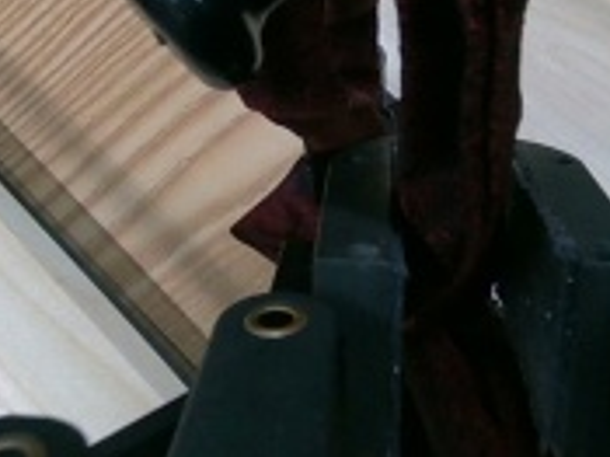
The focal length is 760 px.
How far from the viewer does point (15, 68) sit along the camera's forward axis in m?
0.26

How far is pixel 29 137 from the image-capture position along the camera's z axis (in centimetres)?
25.7

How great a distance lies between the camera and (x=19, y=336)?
0.817ft

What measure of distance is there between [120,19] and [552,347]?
0.737 feet

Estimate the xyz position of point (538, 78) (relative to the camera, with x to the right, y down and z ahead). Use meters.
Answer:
(0.081, -0.052, 0.253)

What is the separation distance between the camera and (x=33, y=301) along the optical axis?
0.824 feet

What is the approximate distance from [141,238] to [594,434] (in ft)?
0.61

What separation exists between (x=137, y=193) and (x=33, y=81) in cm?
5.6

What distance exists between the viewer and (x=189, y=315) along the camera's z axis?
0.777 ft

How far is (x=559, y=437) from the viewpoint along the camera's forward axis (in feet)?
0.26

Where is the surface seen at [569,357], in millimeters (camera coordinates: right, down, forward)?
(26, 13, 75)

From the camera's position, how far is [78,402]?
24.2cm

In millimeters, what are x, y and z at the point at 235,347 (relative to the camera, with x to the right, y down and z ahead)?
(-6, 10, 68)

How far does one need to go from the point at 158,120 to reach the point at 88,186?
0.100 ft

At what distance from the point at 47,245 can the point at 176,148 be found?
2.04 inches

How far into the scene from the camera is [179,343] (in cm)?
23.6

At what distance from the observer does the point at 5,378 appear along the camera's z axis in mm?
246
